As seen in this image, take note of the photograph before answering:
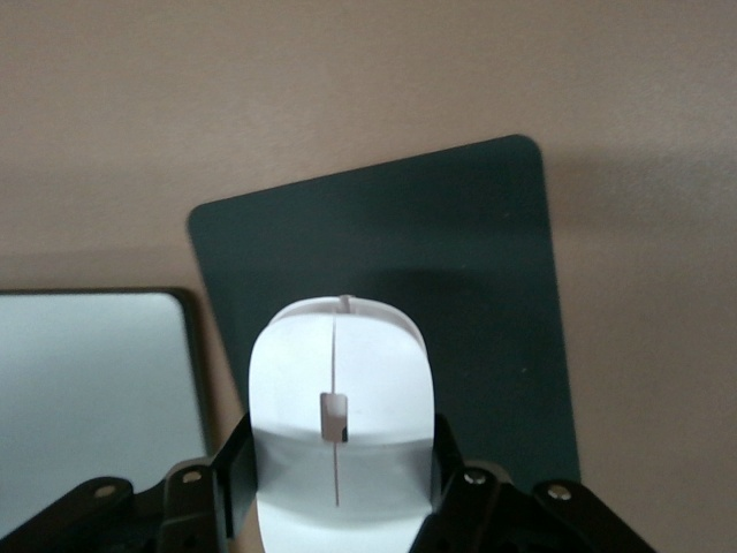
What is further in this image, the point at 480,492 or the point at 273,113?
the point at 273,113

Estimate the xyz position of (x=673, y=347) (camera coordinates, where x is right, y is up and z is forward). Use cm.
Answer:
(14.0, -3.1, 20.6)

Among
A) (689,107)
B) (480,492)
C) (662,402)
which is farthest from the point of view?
(662,402)

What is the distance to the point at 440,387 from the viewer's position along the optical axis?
21.9 cm

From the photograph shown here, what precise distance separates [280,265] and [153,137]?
81mm

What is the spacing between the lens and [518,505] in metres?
0.111

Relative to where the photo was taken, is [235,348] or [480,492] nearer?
[480,492]

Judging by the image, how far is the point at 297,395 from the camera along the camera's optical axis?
0.128 meters

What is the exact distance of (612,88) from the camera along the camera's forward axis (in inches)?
7.18

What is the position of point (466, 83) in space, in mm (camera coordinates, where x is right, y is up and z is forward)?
(40, 83, 186)

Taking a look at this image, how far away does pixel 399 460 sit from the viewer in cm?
12.9

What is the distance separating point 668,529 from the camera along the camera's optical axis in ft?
0.751

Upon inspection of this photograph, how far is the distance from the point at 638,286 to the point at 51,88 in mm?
281

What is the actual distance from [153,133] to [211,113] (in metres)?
0.029

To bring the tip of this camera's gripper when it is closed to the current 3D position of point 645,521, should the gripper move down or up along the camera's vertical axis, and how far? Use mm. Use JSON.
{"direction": "down", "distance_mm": 62}

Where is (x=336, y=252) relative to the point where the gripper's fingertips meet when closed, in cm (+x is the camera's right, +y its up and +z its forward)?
(-0.6, 7.5, 4.3)

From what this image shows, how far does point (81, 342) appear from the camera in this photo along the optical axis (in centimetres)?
21.7

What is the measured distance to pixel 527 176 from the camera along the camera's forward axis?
0.632 ft

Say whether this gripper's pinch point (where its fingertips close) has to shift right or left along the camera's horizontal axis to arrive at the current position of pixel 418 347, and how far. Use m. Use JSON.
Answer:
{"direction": "right", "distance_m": 0.023}

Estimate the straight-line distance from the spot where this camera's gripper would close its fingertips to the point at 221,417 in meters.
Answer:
0.098

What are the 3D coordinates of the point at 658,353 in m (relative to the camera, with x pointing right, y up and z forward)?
(0.134, -0.034, 0.207)

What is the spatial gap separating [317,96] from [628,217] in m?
0.145

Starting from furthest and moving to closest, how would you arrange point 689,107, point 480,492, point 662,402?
point 662,402
point 689,107
point 480,492

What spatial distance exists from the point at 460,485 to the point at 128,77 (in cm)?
21.0

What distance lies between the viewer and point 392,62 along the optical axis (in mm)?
187

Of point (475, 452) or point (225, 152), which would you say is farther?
point (475, 452)

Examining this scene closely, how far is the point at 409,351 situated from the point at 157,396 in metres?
0.156
